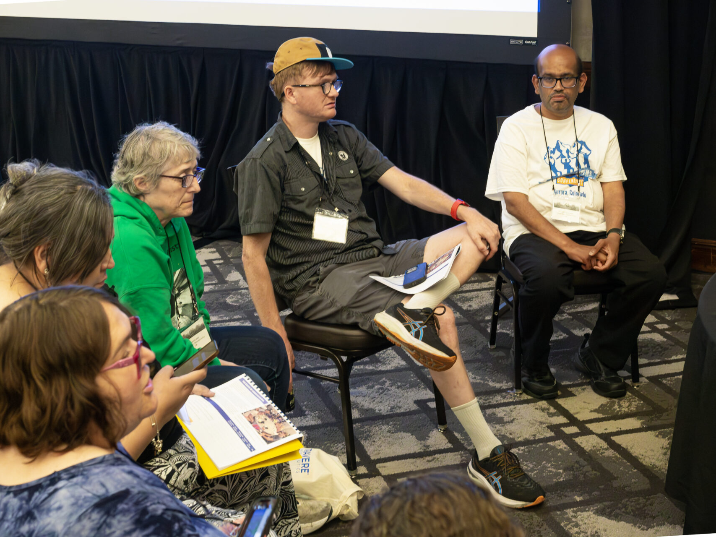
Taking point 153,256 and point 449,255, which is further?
point 449,255

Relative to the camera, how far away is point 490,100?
396 cm

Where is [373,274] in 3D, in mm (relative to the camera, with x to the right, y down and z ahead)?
(49, 19, 2362)

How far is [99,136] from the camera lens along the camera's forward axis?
15.3 feet

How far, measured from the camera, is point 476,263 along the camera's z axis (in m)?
2.31

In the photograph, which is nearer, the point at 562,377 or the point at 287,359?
the point at 287,359

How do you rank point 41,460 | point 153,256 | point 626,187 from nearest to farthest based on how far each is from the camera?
point 41,460, point 153,256, point 626,187

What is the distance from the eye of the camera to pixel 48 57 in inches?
181

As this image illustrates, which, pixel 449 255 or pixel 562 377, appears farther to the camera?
pixel 562 377

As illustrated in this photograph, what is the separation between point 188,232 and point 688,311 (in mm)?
2572

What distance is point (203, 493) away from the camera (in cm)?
152

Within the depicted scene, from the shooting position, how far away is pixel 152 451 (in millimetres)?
1509

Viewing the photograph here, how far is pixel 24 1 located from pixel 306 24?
1786mm

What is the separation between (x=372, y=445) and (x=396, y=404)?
0.30 metres

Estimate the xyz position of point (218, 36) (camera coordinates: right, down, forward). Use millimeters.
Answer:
(-813, -1353, 4200)

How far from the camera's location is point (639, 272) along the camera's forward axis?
2.68 metres

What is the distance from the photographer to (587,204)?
2.85 metres

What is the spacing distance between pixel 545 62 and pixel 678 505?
167 centimetres

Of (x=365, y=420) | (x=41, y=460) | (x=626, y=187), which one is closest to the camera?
(x=41, y=460)

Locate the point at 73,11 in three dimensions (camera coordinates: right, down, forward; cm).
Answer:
(-172, -155, 434)

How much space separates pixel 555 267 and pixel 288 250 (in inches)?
38.7

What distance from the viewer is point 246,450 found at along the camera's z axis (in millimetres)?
1486

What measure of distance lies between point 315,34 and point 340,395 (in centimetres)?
236
